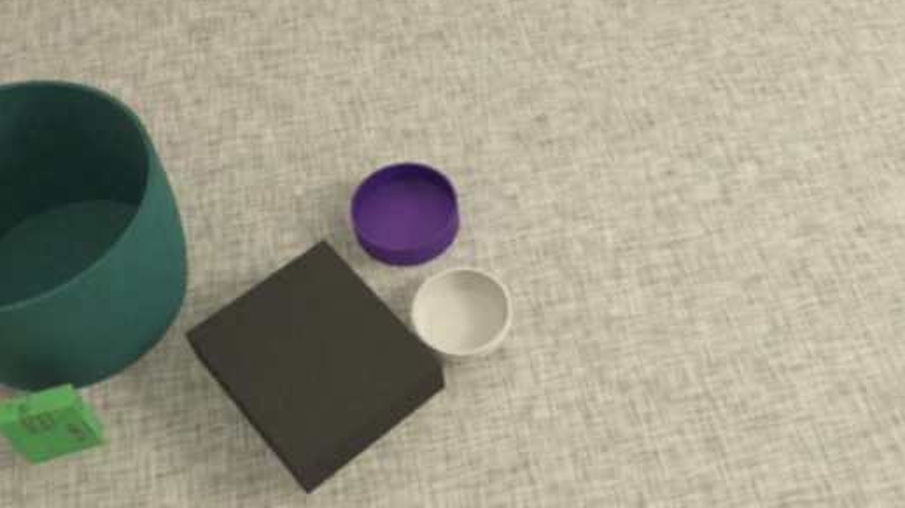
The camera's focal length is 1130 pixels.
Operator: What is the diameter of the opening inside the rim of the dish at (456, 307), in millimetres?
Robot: Approx. 52 mm.
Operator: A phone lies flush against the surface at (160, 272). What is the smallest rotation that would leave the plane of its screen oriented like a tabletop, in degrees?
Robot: Approx. 86°.
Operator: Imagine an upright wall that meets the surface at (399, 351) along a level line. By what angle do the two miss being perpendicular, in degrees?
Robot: Approx. 0°.
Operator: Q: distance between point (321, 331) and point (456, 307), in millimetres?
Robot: Approx. 80 mm.
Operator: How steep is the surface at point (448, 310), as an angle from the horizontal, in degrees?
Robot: Approx. 0°.
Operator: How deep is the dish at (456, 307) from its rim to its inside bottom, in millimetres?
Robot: Approx. 15 mm.
